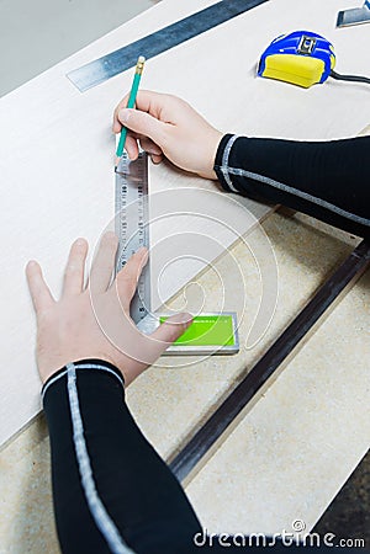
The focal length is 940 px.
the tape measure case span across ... 72 millimetres
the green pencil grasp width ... 7 millimetres
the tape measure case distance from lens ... 1231 millimetres
